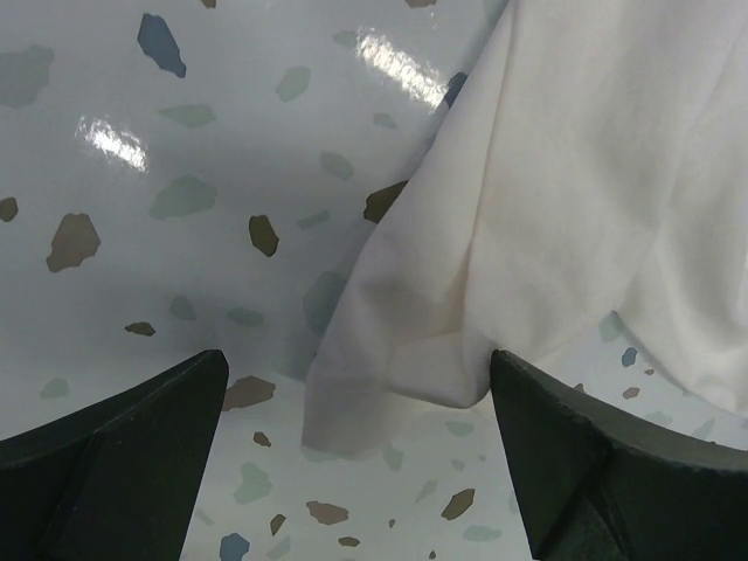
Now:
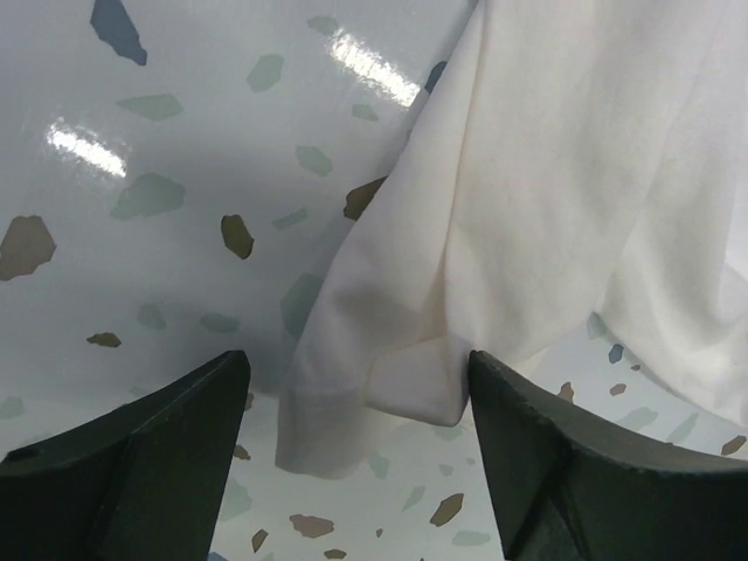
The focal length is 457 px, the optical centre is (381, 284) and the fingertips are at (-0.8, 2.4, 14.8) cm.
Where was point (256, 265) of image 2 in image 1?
[280, 263]
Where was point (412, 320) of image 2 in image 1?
[435, 312]
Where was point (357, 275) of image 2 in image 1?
[383, 266]
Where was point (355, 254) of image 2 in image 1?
[383, 246]
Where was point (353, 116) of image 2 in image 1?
[374, 124]
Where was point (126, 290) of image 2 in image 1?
[161, 283]
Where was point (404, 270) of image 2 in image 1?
[429, 264]
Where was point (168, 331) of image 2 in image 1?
[198, 322]
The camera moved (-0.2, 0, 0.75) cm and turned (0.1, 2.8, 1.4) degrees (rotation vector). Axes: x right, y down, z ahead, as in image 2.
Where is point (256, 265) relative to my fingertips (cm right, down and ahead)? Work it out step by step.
In image 1: (280, 263)
Lens distortion: small
With the camera's turn undone = (280, 263) rotated by (-0.1, -2.8, -1.4) degrees = (256, 266)
Shift in y = 266 - 265 = 1 px, too small to triangulate
Estimated depth ≈ 14.0 cm
Right of the camera = (x - centre x) * depth / focal length = (256 - 381) * 14.0 / 457 = -3.8 cm
Down from the camera = (y - centre y) * depth / focal length = (265 - 284) * 14.0 / 457 = -0.6 cm
Offset = (right, down, depth) - fingertips = (-3.8, -0.6, 14.0) - (-0.8, 2.4, 14.8) = (-3.0, -3.0, -0.8) cm
Between the fingers? no
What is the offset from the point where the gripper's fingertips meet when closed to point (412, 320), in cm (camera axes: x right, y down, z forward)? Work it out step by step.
In image 1: (435, 312)
Lens distortion: small
With the camera's turn undone = (435, 312) rotated by (-0.1, -2.8, -1.4) degrees = (413, 312)
Shift in y = 312 - 320 = -8 px, too small to triangulate
Estimated depth ≈ 14.8 cm
Right of the camera = (x - centre x) * depth / focal length = (412 - 381) * 14.8 / 457 = 1.0 cm
Down from the camera = (y - centre y) * depth / focal length = (320 - 284) * 14.8 / 457 = 1.2 cm
Offset = (right, down, depth) - fingertips = (1.0, 1.2, 14.8) - (-0.8, 2.4, 14.8) = (1.8, -1.2, 0.0) cm
Between the fingers? maybe
